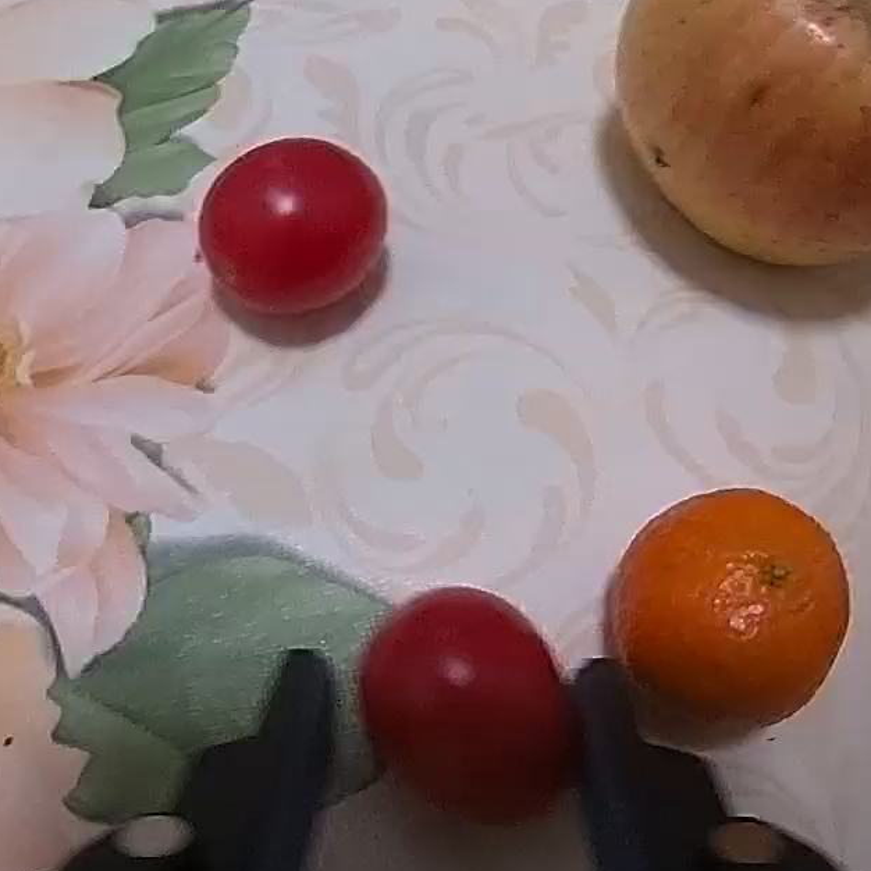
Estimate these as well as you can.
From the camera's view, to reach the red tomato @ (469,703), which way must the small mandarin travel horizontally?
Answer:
Left
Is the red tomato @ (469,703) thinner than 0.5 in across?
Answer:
No
